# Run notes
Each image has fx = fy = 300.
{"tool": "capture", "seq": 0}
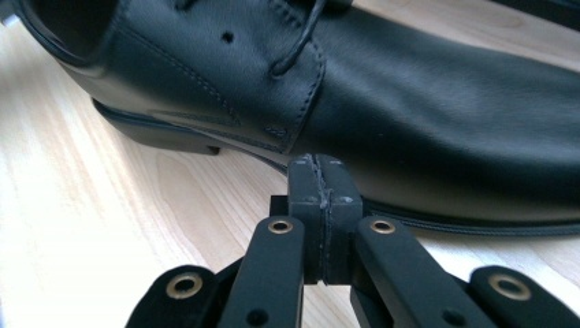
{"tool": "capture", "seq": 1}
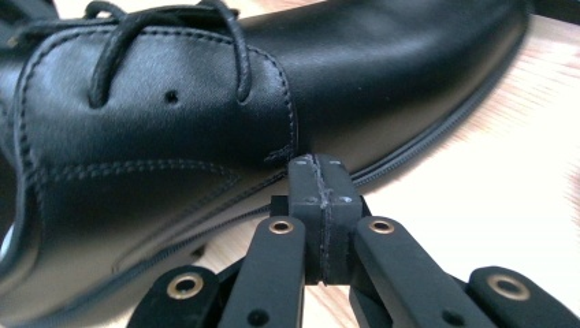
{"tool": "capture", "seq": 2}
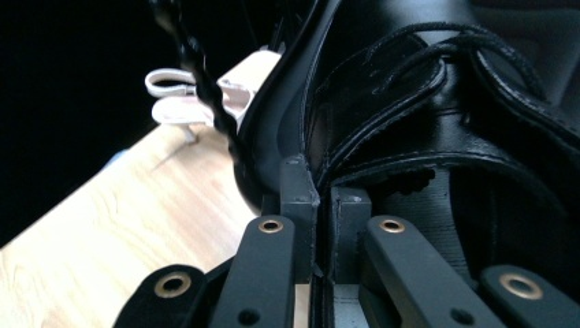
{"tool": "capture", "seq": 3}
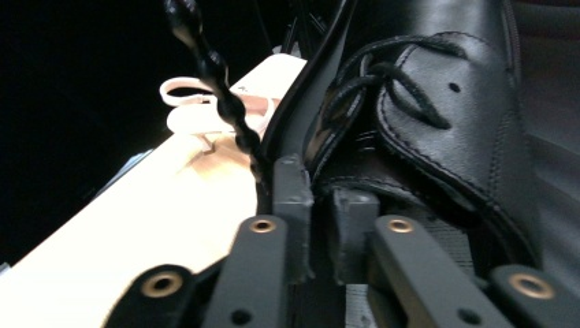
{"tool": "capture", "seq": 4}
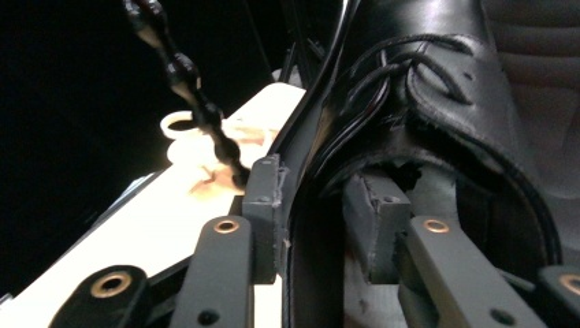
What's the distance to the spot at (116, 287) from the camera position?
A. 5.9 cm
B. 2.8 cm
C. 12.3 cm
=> A.
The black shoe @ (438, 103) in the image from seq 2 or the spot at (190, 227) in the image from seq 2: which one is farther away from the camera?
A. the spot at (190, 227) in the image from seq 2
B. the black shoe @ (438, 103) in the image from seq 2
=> A.
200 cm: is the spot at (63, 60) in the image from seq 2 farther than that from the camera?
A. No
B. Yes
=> A.
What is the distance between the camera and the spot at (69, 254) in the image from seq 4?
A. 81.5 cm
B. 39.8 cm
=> B.
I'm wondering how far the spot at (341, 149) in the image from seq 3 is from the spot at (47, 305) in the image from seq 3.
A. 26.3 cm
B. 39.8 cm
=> B.
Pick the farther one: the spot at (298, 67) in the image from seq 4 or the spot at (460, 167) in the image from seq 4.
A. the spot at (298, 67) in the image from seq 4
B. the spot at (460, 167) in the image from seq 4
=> A.
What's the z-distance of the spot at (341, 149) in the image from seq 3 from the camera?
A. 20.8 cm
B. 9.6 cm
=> B.
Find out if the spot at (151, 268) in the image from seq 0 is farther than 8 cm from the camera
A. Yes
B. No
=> A.
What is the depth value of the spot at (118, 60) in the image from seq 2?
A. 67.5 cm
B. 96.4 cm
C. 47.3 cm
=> B.
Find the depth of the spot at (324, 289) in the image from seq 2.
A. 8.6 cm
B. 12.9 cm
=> A.
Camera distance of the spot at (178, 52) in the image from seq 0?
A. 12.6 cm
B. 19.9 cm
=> A.
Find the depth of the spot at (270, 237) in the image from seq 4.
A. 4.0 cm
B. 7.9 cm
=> B.
